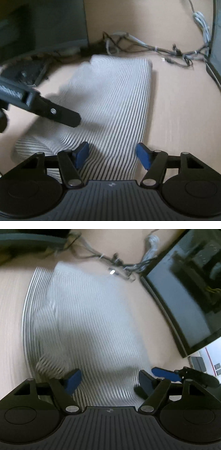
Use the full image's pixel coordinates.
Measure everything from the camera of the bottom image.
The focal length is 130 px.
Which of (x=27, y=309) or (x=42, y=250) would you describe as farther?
(x=42, y=250)

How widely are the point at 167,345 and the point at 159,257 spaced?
0.331 metres

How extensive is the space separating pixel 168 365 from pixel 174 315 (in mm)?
183

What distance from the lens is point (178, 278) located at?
1.120 ft

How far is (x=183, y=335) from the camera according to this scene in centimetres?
35.3

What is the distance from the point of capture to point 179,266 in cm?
32.7

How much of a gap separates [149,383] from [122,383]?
0.233 feet

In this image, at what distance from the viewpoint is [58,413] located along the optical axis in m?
0.054

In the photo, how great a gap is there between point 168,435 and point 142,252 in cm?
54.2

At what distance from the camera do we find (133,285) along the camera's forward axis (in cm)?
40.7

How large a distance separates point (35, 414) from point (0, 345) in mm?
128

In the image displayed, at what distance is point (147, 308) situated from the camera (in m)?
0.375

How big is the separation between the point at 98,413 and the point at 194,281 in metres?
0.426

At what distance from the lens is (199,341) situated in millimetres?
307

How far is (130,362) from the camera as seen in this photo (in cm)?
20.5

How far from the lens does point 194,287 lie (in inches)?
12.00

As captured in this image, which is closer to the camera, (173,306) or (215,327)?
(215,327)

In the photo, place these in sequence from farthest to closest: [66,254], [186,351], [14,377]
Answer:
[186,351] > [66,254] > [14,377]

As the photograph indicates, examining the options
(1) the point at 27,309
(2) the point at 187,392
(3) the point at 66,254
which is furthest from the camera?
(3) the point at 66,254

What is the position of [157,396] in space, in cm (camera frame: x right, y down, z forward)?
(3.1, 3.7, 7.2)

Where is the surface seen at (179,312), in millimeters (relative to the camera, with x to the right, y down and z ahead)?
(222, -86, 357)

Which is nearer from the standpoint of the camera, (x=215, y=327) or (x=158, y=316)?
(x=215, y=327)

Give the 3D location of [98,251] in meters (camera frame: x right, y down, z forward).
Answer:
(-0.040, -0.305, 0.357)
